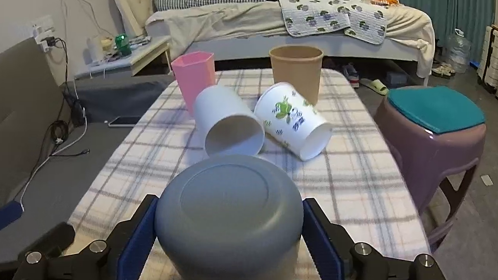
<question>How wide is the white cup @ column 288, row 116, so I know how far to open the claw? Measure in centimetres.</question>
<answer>~5.7cm</answer>
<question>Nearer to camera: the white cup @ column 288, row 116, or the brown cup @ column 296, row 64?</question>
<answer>The white cup</answer>
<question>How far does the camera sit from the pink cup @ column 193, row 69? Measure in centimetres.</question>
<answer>~33.9cm</answer>
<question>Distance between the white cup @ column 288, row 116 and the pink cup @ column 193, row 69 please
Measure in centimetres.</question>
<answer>~16.2cm</answer>
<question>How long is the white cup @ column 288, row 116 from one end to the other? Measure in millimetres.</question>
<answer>~99mm</answer>
